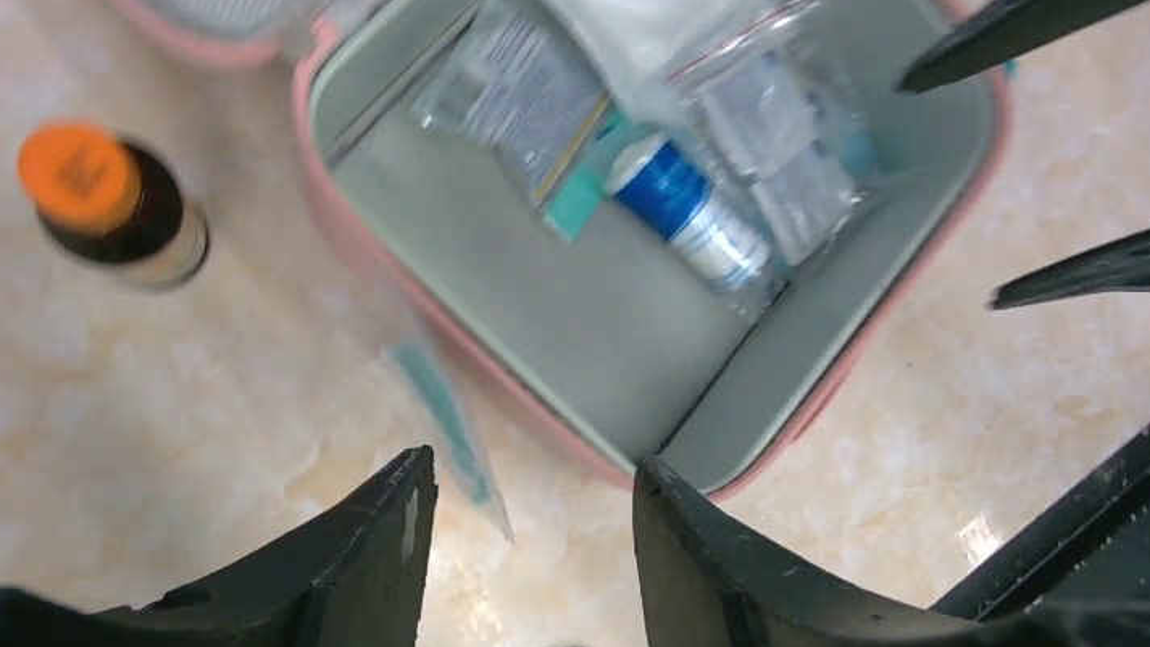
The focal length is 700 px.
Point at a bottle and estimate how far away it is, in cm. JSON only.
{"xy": [115, 212], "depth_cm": 20.7}
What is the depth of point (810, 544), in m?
0.38
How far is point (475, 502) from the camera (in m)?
0.33
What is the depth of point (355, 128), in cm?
30.4
